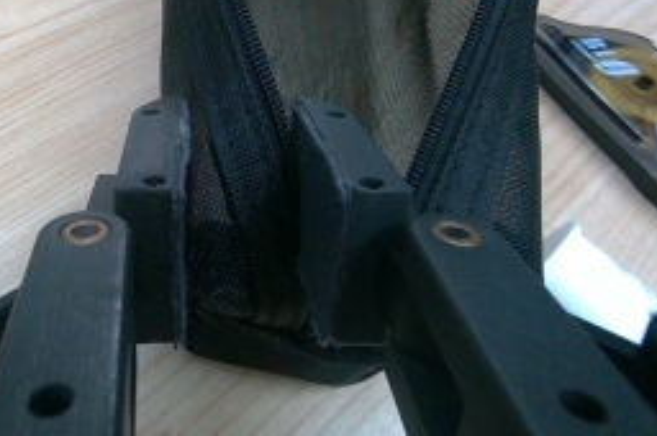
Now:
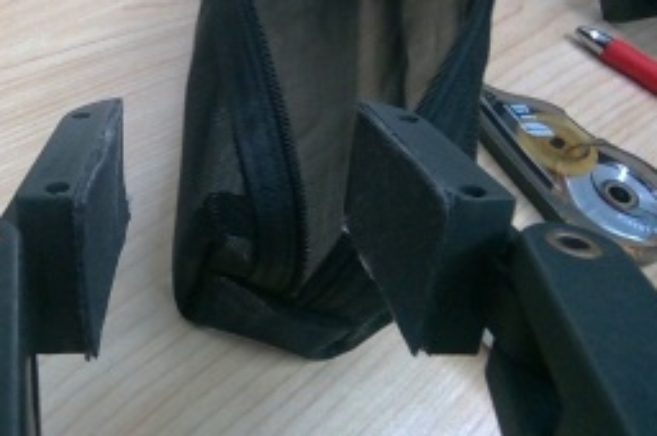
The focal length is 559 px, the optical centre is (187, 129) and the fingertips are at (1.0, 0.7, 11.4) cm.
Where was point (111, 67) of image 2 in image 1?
[91, 39]
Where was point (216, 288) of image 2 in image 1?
[213, 323]
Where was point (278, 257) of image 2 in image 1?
[285, 293]
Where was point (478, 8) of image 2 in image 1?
out of view
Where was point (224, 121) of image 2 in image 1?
[199, 116]
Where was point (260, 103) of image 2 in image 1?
[239, 86]
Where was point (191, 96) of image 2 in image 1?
[167, 77]
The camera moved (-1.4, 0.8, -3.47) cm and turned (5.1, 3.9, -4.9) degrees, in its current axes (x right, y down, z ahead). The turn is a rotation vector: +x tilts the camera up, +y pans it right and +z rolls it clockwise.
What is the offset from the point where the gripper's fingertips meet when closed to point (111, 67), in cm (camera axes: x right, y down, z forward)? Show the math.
Match in image 1: (91, 39)
Lens distortion: small
Without the rotation = (91, 39) rotated by (-5.1, -3.9, 4.9) degrees = (59, 79)
Parallax in x = 59 - 111 = -52 px
Pixels from centre = 59 - 187 = -128 px
Depth = (focal length * move right - pixels from centre * move ahead) / parallax = (559 * (-1.4) - (-128) * (-3.47)) / (-52) = (-782.6 - 444.16) / (-52) = -1226.76 / (-52) = 23.6 cm
Right of the camera = (x - centre x) * depth / focal length = (111 - 187) * 23.6 / 559 = -3.2 cm
Down from the camera = (y - centre y) * depth / focal length = (67 - 129) * 23.6 / 559 = -2.6 cm
From the fingertips = (right, down, depth) - fingertips = (-3.2, -2.6, 23.6) - (1.0, 0.7, 11.4) = (-4.2, -3.3, 12.2) cm
Would closing now pinch that exact spot? no
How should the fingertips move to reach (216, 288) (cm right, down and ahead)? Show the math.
Match in image 1: (213, 323)
Lens distortion: small
Without the rotation = (213, 323) rotated by (-5.1, -3.9, 4.9) degrees = (156, 381)
Parallax in y = 381 - 288 = 93 px
Pixels from centre = 381 - 129 = 252 px
Depth = (focal length * move down - pixels from centre * move ahead) / parallax = (559 * 0.8 - 252 * (-3.47)) / 93 = (447.2 - (-874.44)) / 93 = 1321.64 / 93 = 14.2 cm
Right of the camera = (x - centre x) * depth / focal length = (216 - 187) * 14.2 / 559 = 0.7 cm
Down from the camera = (y - centre y) * depth / focal length = (288 - 129) * 14.2 / 559 = 4.0 cm
From the fingertips = (right, down, depth) - fingertips = (0.7, 4.0, 14.2) - (1.0, 0.7, 11.4) = (-0.3, 3.3, 2.8) cm
Would closing now pinch that exact spot? no
